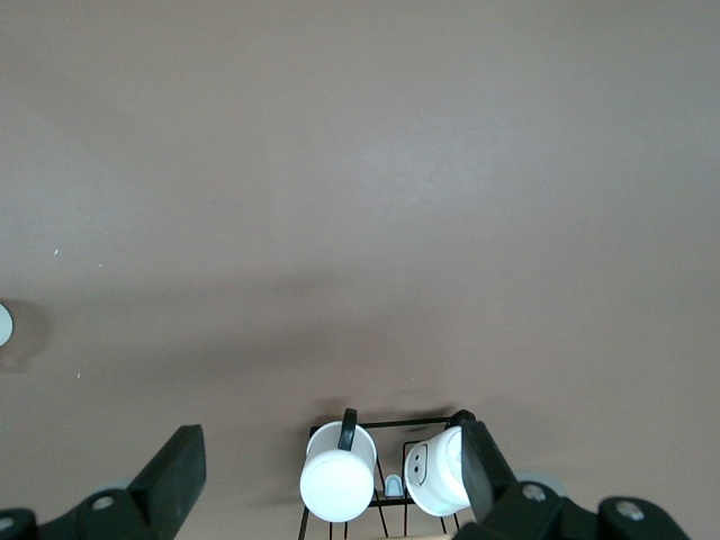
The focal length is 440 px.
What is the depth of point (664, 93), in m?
0.58
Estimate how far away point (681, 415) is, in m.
0.64
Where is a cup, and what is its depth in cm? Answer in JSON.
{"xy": [341, 456], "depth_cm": 49.7}
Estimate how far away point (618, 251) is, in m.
0.61
